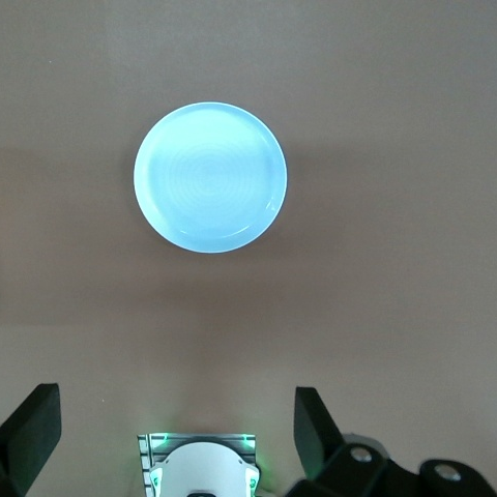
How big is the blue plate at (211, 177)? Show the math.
Physical size: about 18.5 cm
Opposite edges: (156, 123), (264, 231)
Size in pixels = sqrt((264 - 156)^2 + (231 - 123)^2) = 153 px
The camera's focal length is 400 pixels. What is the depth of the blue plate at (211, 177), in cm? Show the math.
Depth = focal length * physical size / size in pixels = 400 * 18.5 / 153 = 48.4 cm
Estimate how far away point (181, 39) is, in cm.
44.1
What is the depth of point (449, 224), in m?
0.515
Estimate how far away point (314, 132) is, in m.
0.475
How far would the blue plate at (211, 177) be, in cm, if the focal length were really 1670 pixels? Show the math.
Depth = focal length * physical size / size in pixels = 1670 * 18.5 / 153 = 201.9 cm
